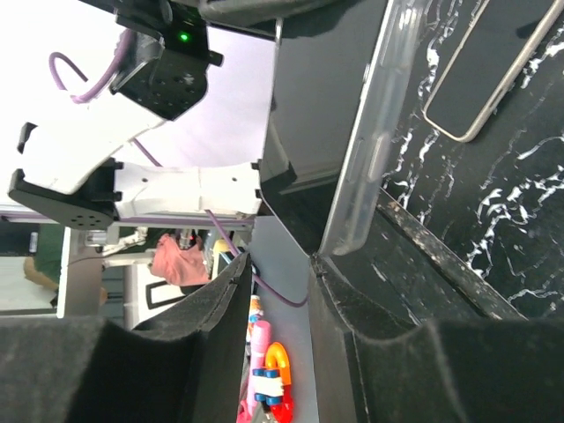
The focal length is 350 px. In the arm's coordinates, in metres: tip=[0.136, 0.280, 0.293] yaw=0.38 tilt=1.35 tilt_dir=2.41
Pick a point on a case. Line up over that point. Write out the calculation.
Case: pixel (361, 150)
Where the gripper would land: right of the picture
Offset right in the picture ≈ 0.047 m, ignoring height (the point only appears left of the landing spot because of the viewpoint)
Offset up in the picture ≈ 0.035 m
Picture right, in the arm's axes = (cos(yaw), sin(yaw)) = (cos(0.38), sin(0.38)) = (0.929, 0.371)
Picture up, in the arm's axes = (-sin(yaw), cos(yaw)) = (-0.371, 0.929)
Move = offset right · picture right + offset up · picture up = 0.047 · (0.929, 0.371) + 0.035 · (-0.371, 0.929) = (0.031, 0.050) m
Goal = tip + move = (0.136, 0.280) + (0.031, 0.050) = (0.167, 0.330) m
Distance to move = √(0.031² + 0.050²) = 0.059 m
Lined up before moving (within 0.02 m)? 0.059 ≥ 0.02, so no
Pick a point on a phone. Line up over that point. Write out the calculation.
Phone: pixel (493, 66)
Where the gripper would land: right of the picture
Offset right in the picture ≈ -0.045 m
Offset up in the picture ≈ 0.206 m
Picture right, in the arm's axes = (cos(yaw), sin(yaw)) = (cos(0.38), sin(0.38)) = (0.929, 0.371)
Picture up, in the arm's axes = (-sin(yaw), cos(yaw)) = (-0.371, 0.929)
Move = offset right · picture right + offset up · picture up = -0.045 · (0.929, 0.371) + 0.206 · (-0.371, 0.929) = (-0.118, 0.175) m
Goal = tip + move = (0.136, 0.280) + (-0.118, 0.175) = (0.018, 0.455) m
Distance to move = √((-0.118)² + 0.175²) = 0.211 m
Lined up before moving (within 0.02 m)? 0.211 ≥ 0.02, so no
